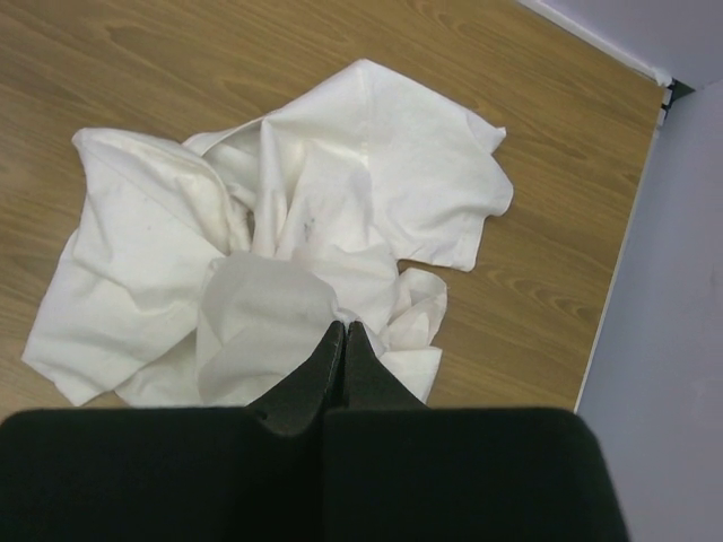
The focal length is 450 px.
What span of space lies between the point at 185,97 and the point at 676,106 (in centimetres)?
57.7

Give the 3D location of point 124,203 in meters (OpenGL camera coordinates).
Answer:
(-0.185, 0.054, -0.339)

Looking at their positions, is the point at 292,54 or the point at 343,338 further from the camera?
the point at 292,54

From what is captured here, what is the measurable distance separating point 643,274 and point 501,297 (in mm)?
185

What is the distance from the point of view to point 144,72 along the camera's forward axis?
0.39 m

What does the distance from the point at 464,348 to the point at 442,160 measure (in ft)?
0.59

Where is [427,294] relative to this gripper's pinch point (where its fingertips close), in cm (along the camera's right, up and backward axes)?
(6.3, 0.1, -25.4)

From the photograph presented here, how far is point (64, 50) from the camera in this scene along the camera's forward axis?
14.95 inches

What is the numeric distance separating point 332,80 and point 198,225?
0.530 ft

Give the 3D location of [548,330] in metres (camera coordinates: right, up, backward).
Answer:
(0.188, -0.058, -0.452)

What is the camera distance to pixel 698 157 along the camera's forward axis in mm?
492

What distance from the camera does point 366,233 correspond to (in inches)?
15.07

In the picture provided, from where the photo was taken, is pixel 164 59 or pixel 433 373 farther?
pixel 164 59

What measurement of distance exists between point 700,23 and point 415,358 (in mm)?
461

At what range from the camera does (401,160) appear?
40.1 centimetres

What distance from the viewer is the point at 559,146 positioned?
47.9 centimetres

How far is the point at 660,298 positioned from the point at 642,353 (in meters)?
0.06

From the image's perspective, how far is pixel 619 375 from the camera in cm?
47.3

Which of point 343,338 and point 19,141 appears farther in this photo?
point 19,141

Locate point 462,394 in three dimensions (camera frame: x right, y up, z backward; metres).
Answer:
(0.094, -0.116, -0.425)

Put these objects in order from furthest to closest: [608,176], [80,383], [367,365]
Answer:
[608,176] > [80,383] > [367,365]

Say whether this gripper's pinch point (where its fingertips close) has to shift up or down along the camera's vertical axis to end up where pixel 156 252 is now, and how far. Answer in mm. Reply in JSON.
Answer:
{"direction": "up", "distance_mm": 36}

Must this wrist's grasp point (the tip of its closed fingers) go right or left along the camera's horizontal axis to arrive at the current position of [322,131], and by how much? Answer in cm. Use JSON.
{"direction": "left", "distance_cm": 2.9}

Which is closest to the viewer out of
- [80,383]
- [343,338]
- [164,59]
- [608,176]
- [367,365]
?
[367,365]

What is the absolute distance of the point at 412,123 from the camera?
38.7cm

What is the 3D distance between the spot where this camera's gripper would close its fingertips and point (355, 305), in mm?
200

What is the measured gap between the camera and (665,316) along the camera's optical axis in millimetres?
450
